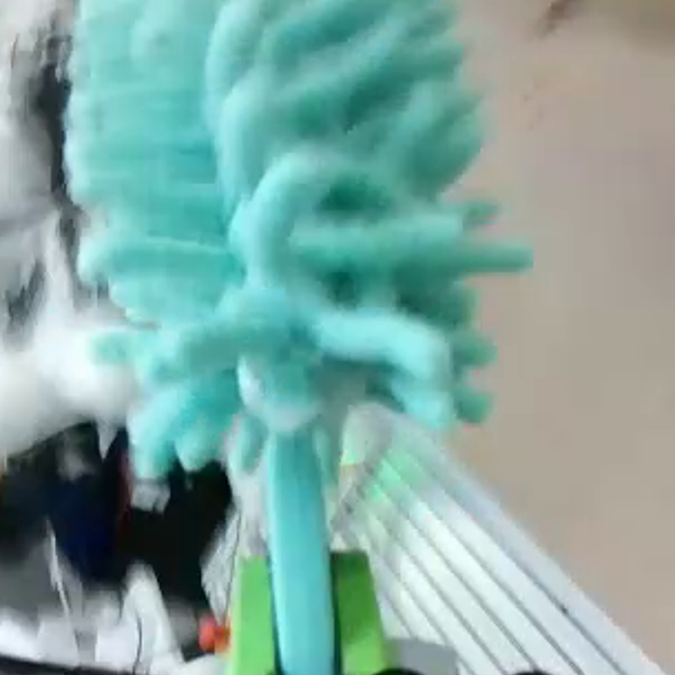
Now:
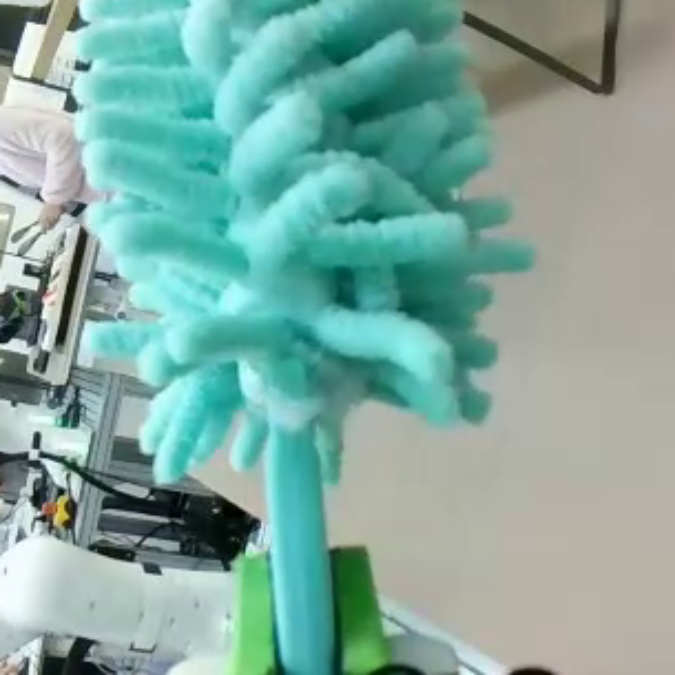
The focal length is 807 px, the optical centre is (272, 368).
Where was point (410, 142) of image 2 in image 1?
moved
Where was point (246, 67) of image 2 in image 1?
moved
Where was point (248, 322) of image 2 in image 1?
moved
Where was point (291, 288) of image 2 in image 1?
moved
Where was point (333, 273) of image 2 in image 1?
moved
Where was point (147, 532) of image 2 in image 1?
hidden
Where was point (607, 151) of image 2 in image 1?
out of view
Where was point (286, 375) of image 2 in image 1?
moved
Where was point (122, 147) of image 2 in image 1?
moved
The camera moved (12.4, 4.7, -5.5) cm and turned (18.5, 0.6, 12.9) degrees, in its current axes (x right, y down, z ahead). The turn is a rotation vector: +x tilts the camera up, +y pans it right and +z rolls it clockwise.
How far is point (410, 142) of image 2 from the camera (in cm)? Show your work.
Match in image 1: it moved, so can't triangulate
Estimated depth: about 11.9 cm
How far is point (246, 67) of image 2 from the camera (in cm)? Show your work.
Match in image 1: it moved, so can't triangulate
Estimated depth: about 11.3 cm
